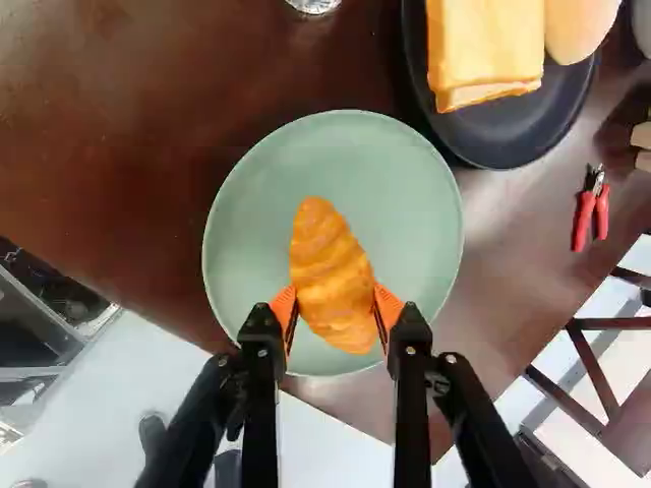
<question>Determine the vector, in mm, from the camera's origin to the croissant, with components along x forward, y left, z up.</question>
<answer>[165, 3, -13]</answer>
